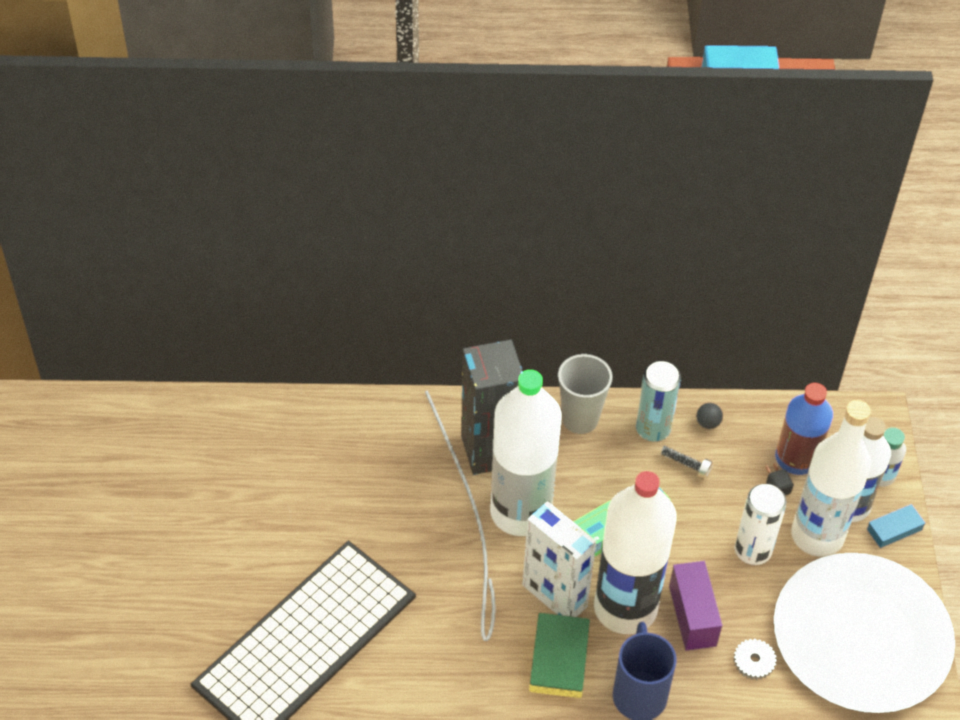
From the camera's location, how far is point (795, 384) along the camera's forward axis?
10.264 feet

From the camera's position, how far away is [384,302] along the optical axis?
2947 mm

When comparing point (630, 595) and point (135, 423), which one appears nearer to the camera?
point (630, 595)

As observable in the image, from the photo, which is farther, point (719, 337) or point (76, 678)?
point (719, 337)

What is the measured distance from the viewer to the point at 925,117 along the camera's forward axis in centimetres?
419.6

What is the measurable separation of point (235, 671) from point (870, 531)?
0.914m

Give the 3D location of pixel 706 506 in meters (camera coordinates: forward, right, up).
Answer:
(2.502, 0.327, -0.211)

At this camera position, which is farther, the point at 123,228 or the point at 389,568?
the point at 123,228

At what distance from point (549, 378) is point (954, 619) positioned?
94.9cm

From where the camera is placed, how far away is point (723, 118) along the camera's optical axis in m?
2.603

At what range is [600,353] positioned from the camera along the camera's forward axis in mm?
3057

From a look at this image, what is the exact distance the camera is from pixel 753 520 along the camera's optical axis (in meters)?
2.358

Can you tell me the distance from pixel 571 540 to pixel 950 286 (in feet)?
6.236

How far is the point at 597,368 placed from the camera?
2.538 metres

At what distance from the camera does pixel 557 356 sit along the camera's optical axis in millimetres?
3064

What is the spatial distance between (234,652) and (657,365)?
718 mm

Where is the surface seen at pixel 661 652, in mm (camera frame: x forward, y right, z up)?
(2272, 238, -383)
